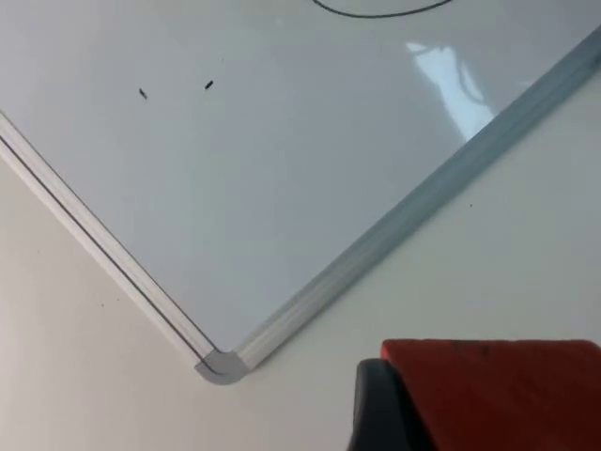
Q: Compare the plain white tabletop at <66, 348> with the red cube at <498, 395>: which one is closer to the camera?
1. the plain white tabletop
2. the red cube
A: 2
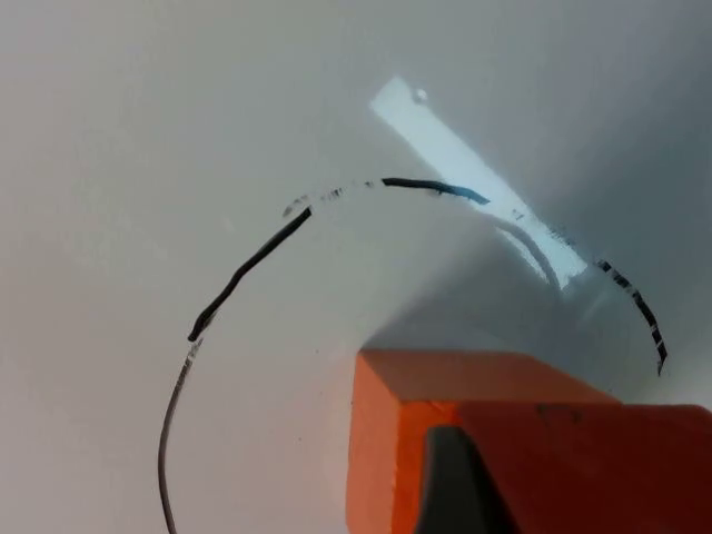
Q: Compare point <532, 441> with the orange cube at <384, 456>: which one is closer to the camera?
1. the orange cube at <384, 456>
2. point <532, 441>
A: 2
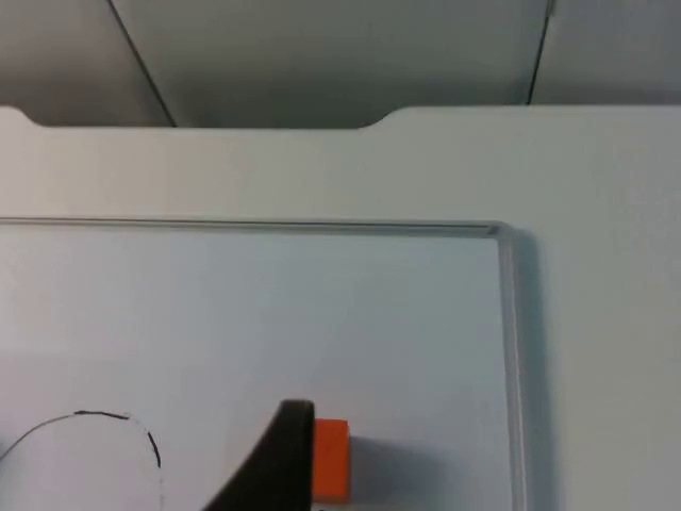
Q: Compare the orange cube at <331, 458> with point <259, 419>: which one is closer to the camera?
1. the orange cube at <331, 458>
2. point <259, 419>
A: 1
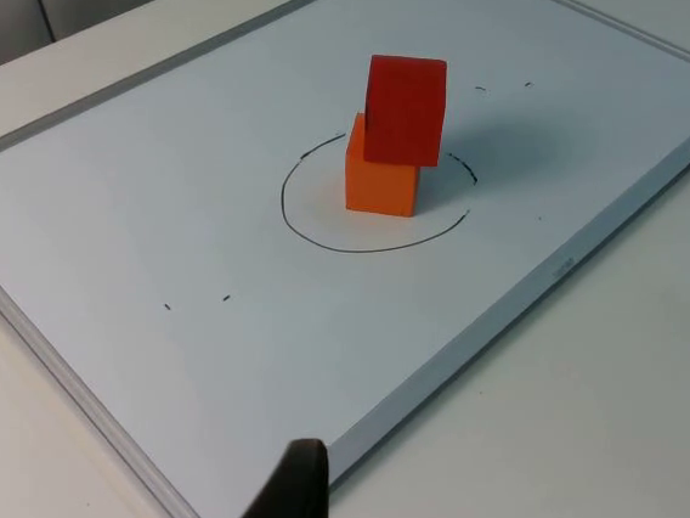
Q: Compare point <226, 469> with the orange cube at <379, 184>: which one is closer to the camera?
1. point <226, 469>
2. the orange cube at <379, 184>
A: 1
